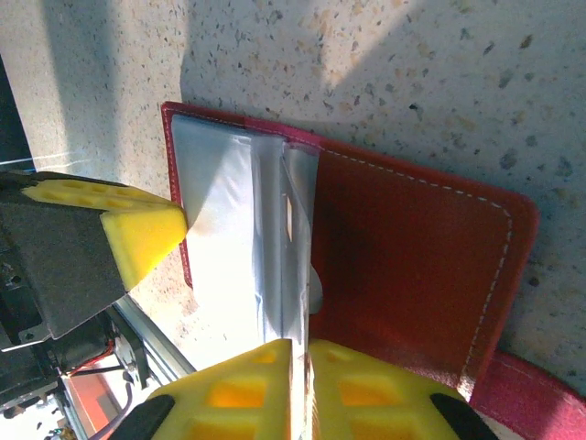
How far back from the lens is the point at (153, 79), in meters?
~0.181 m
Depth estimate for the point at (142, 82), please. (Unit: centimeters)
~19.1 cm
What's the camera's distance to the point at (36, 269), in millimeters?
~134 mm
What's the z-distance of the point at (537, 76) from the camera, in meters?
~0.068 m
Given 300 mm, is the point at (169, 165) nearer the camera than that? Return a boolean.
true
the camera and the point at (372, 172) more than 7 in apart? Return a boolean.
false
